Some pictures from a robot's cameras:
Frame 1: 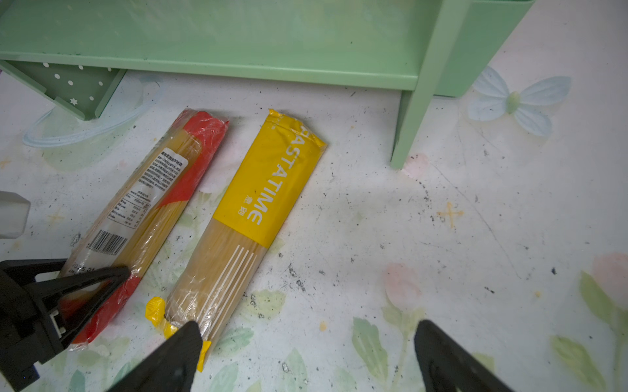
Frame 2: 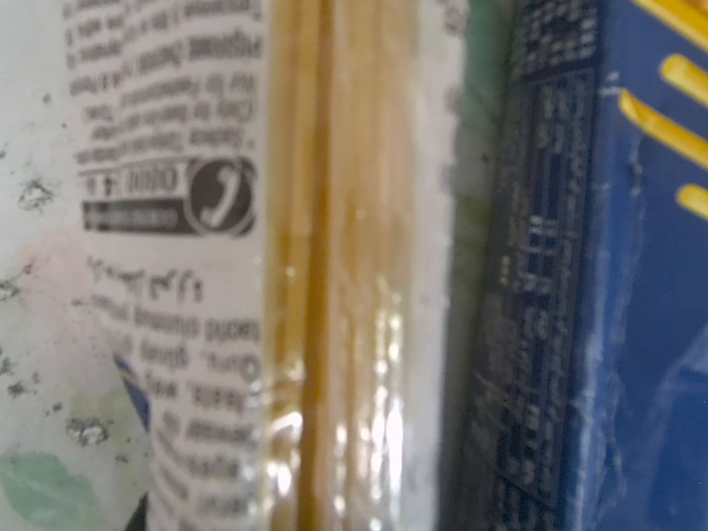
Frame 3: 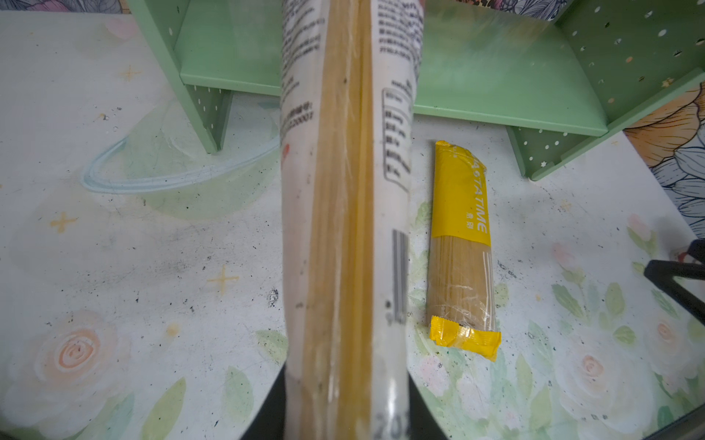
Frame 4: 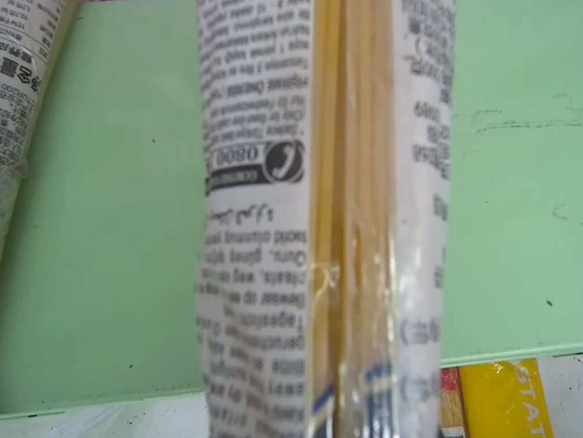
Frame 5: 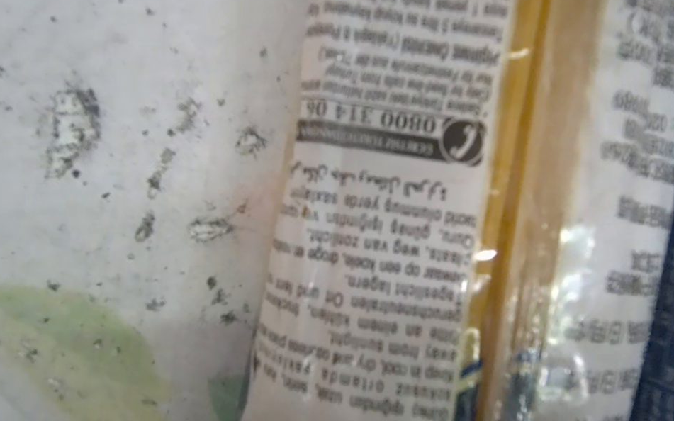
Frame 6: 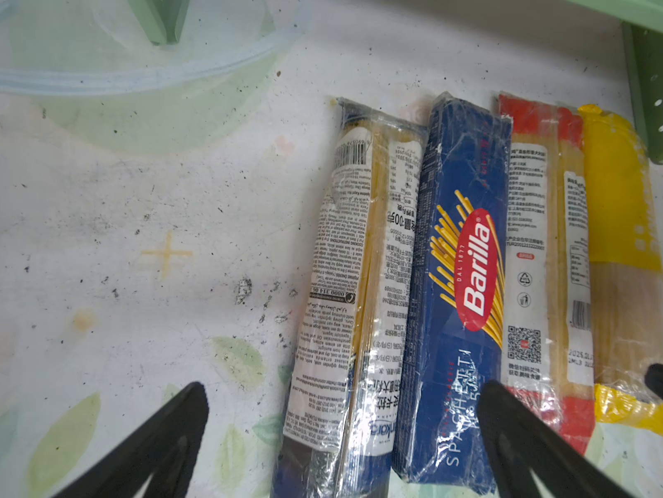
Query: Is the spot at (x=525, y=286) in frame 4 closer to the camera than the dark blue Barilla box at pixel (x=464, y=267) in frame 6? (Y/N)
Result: Y.
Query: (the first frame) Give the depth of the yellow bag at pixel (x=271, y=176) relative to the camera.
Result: 9.8 inches.
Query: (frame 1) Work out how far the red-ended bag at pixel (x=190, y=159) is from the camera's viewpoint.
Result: 10.6 inches.
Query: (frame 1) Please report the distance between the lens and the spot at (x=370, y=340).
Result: 8.4 inches.
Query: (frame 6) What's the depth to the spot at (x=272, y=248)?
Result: 8.7 inches.
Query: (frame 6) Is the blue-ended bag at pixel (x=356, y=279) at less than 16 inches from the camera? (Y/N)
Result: Y.
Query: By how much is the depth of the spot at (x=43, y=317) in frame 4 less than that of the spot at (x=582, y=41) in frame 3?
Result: 7.1 inches.
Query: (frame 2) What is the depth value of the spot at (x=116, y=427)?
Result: 4.0 inches.
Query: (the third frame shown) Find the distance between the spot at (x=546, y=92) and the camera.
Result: 12.2 inches.
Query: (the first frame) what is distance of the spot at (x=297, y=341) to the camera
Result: 8.8 inches.
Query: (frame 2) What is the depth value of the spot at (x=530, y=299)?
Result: 3.6 inches.
